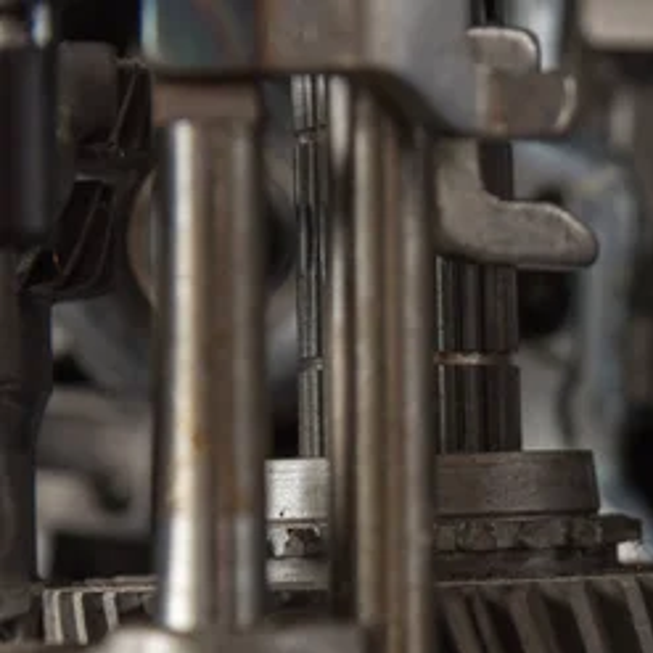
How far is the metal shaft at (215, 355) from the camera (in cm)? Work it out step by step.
Edges: (208, 83), (208, 631)
Actual span ≈ 7.6 cm
Span in pixels = 631 − 83 = 548 px
Focal length ≈ 4160 px
Depth = focal length × actual span / span in pixels = 4160 × 7.6 / 548 = 57.7 cm
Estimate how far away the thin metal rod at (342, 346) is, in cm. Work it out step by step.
Edges: (345, 79), (345, 617)
Actual span ≈ 7.7 cm
Span in pixels = 617 − 79 = 538 px
Depth = focal length × actual span / span in pixels = 4160 × 7.7 / 538 = 59.5 cm
